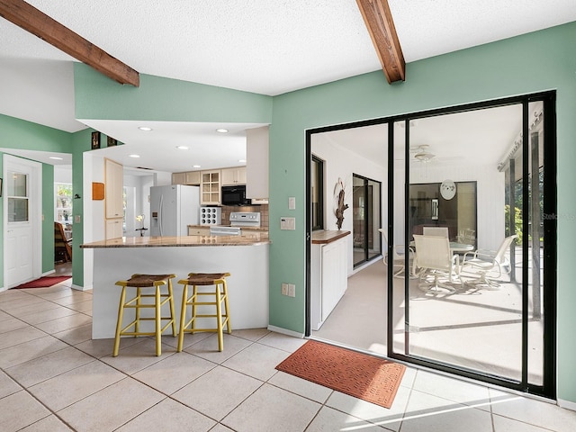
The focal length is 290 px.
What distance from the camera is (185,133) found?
10.8 ft

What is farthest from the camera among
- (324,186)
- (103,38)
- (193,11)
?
(324,186)

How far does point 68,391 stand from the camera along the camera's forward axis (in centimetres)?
202

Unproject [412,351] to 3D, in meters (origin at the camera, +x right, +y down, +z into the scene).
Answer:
(1.04, 1.13, 2.46)

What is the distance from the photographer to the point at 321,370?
2.32 meters

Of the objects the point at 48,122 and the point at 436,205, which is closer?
the point at 436,205

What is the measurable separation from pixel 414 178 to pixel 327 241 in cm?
105

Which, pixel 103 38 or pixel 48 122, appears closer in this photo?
pixel 103 38

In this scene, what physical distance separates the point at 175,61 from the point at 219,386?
2553 mm

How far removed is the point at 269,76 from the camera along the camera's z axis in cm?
262

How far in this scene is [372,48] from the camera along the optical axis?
214cm

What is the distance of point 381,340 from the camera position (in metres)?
2.81

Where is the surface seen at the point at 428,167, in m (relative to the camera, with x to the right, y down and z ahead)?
(1.13, -0.39, 2.37)

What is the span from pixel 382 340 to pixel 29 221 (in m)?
5.99

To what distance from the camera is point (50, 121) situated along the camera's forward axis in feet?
14.3

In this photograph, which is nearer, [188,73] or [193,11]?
[193,11]

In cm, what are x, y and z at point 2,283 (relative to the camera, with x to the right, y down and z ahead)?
(-442, 104, 455)

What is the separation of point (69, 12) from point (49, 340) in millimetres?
2815

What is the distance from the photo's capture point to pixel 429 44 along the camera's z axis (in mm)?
2076

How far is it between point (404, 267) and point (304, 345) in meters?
1.16

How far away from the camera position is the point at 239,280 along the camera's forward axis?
10.2 feet

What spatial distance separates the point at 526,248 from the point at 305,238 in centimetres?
171

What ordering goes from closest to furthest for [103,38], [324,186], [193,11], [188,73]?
1. [193,11]
2. [103,38]
3. [188,73]
4. [324,186]
